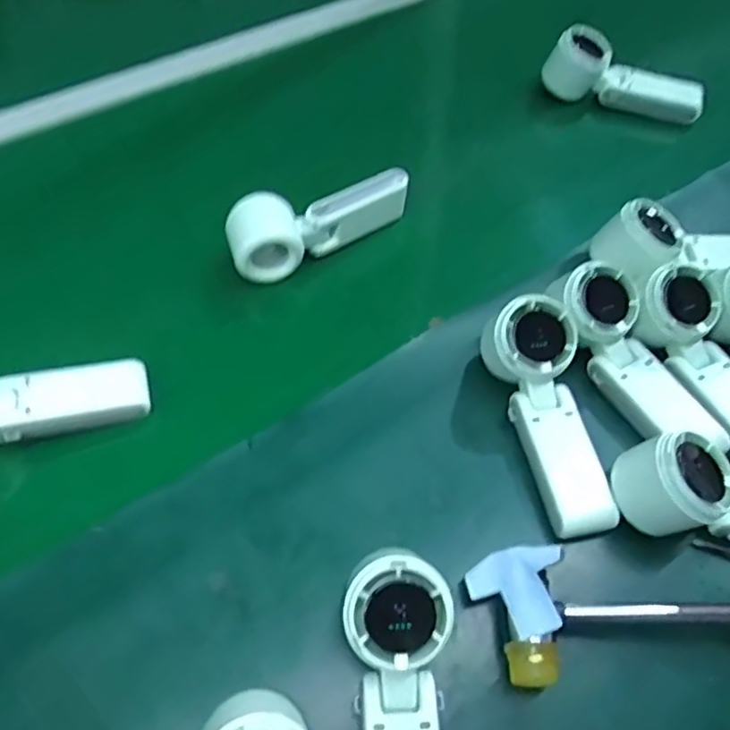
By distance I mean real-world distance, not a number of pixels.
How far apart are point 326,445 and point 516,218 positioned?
2.519 feet

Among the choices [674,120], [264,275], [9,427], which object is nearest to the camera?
[9,427]

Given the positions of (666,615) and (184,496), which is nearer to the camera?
(666,615)

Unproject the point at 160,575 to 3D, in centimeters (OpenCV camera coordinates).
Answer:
(-12.7, 13.1, 39.1)

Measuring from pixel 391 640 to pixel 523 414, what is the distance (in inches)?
7.15

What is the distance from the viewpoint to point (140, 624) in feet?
1.221

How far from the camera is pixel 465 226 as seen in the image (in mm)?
1175

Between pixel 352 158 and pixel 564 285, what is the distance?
0.800 m

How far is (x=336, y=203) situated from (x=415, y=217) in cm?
71.2

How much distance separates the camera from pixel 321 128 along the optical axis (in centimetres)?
116.3

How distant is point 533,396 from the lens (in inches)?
17.56

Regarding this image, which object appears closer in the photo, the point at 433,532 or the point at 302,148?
the point at 433,532

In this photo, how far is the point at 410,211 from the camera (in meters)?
1.210

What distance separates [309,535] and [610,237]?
324 mm

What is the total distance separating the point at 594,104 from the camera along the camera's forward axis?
0.695 meters

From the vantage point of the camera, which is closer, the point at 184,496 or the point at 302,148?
the point at 184,496

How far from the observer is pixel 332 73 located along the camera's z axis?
106.3 centimetres

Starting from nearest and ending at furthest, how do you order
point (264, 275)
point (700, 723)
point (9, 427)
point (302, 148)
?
point (700, 723), point (9, 427), point (264, 275), point (302, 148)

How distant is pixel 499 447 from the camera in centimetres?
44.5

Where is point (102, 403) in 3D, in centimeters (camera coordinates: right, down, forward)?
(-18.6, 2.8, 44.7)

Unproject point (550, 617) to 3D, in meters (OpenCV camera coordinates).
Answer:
(0.105, 0.143, 0.357)

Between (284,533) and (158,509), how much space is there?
8.6 centimetres

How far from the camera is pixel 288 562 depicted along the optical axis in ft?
1.303
